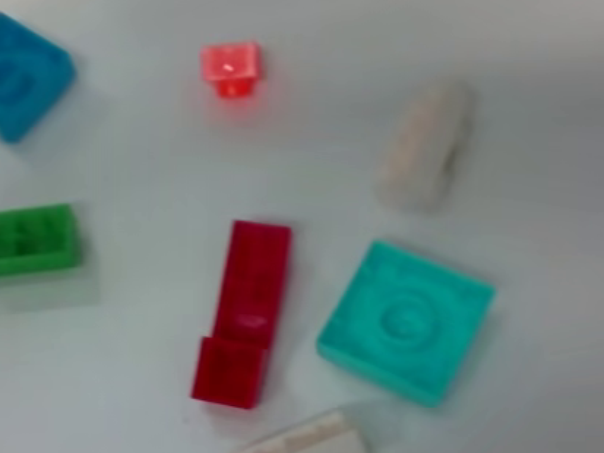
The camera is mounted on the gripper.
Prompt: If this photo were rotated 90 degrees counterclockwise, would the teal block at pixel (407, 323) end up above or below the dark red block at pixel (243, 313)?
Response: Above.

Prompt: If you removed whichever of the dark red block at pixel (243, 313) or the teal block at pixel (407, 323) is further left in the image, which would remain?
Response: The teal block.

